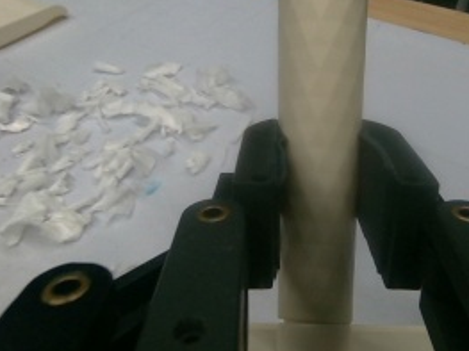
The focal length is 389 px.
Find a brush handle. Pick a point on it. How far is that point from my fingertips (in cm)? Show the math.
Where the fingertips would meet: at (317, 164), depth ≈ 11.2 cm
Brush handle: at (323, 108), depth ≈ 8.9 cm
Ahead = object depth - fingertip depth = 8.9 - 11.2 = -2.3 cm
Right of the fingertips ≈ 0.0 cm
Down from the fingertips ≈ -1.4 cm
Straight-line distance = √(ahead² + right² + down²) = √((-2.3)² + 0.0² + (-1.4)²) = 2.7 cm
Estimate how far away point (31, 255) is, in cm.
21.7
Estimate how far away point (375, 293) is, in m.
0.199
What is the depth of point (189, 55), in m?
0.354
